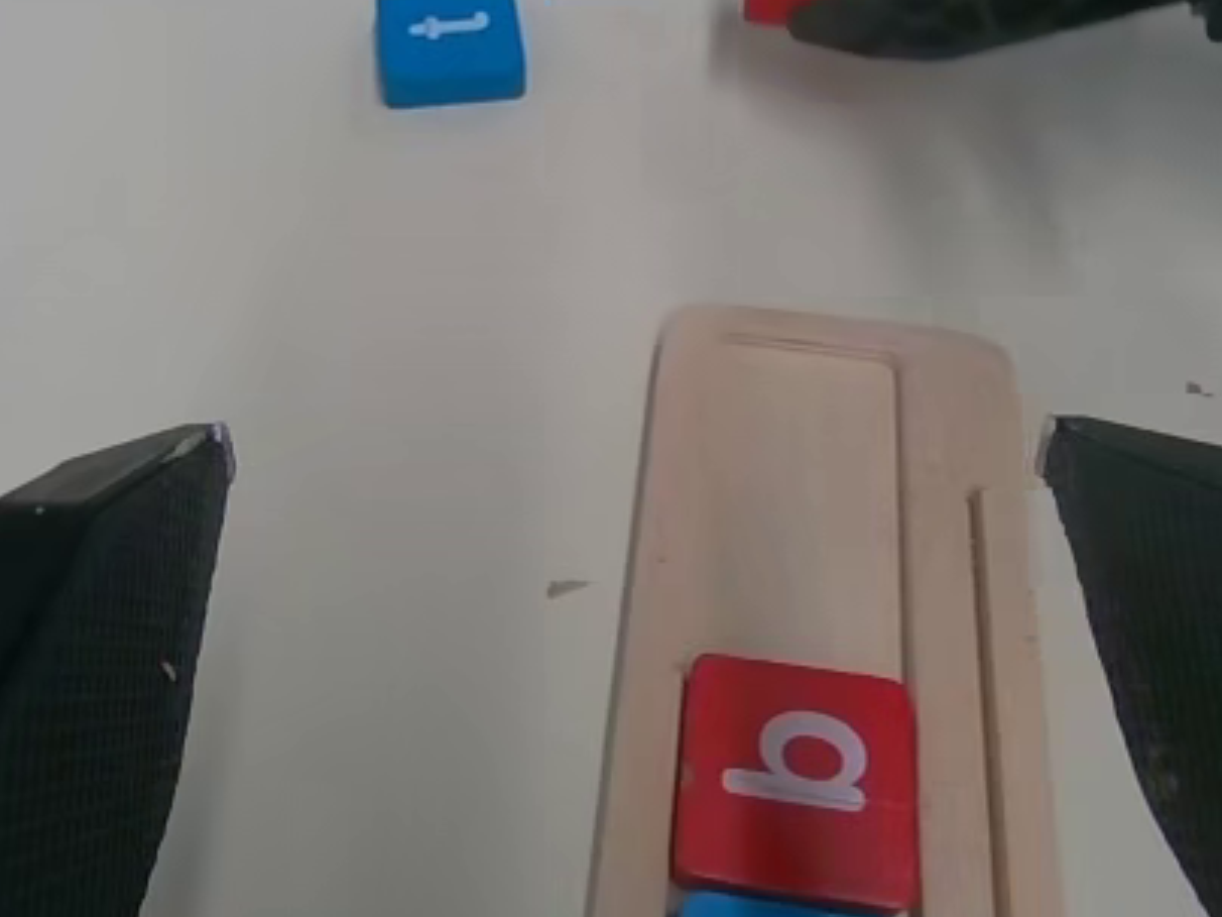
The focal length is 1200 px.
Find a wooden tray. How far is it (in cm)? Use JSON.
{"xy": [836, 467], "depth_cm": 18.0}
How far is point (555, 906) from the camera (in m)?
0.144
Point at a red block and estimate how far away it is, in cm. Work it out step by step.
Pixel: (797, 755)
Edge pixels: (682, 768), (916, 798)
Span in pixels = √((916 - 682)² + (798 - 768)²) = 236 px
Real span ≈ 3.0 cm
Distance from the camera = focal length × real span / span in pixels = 1200 × 3.0 / 236 = 15.3 cm
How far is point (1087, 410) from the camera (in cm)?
18.7
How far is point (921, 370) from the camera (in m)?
0.192
